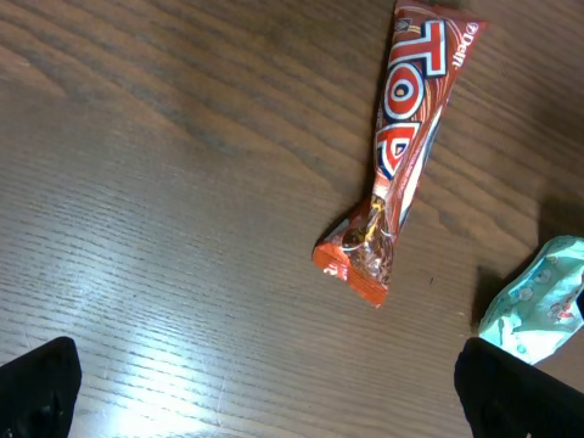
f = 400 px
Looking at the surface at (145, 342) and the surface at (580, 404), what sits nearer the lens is the surface at (580, 404).
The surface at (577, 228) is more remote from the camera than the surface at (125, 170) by 8 centimetres.
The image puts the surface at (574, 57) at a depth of 28 centimetres.
